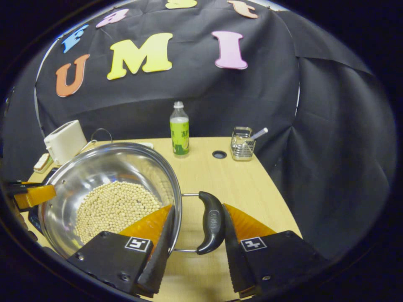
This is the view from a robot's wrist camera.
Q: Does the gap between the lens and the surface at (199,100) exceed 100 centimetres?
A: No.
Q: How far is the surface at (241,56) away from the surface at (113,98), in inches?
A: 28.2 inches.
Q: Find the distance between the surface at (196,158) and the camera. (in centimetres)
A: 48.2 centimetres.
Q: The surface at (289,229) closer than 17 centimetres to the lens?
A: No.
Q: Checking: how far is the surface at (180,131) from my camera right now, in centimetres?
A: 42.3 centimetres.
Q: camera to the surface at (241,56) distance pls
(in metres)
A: 0.513 metres.
